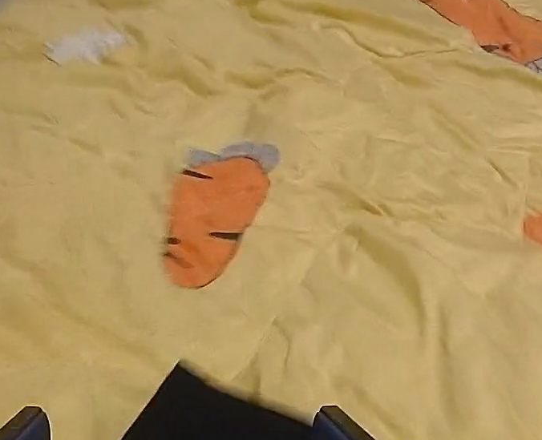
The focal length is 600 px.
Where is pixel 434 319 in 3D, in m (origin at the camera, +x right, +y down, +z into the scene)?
(0.062, 0.036, 0.219)

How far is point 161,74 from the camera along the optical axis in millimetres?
373

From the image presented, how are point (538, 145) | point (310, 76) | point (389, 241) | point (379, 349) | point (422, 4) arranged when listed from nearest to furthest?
point (379, 349)
point (389, 241)
point (538, 145)
point (310, 76)
point (422, 4)

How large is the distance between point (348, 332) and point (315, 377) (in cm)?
2.3

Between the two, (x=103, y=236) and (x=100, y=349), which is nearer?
(x=100, y=349)

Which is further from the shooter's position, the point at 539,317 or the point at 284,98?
the point at 284,98

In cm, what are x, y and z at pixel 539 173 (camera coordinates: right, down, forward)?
(14.0, -2.6, 29.0)

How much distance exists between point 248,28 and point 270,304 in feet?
0.814

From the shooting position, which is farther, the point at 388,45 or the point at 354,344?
the point at 388,45

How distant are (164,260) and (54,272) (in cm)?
5.1

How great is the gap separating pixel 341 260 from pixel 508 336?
0.075 m

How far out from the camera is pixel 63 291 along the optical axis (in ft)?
0.804

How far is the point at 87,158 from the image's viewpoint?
315 millimetres

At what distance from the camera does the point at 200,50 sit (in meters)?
0.391

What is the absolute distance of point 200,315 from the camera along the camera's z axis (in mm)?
230

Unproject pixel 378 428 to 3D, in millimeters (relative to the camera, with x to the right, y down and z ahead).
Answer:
(37, 68, 189)

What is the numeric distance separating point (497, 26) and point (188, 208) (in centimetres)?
29.8

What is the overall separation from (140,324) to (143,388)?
0.098ft

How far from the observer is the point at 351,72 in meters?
0.358

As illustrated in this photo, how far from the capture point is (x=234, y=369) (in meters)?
0.210

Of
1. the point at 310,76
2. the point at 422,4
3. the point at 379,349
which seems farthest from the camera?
the point at 422,4

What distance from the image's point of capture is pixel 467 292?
0.227 meters

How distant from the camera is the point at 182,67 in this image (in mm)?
376
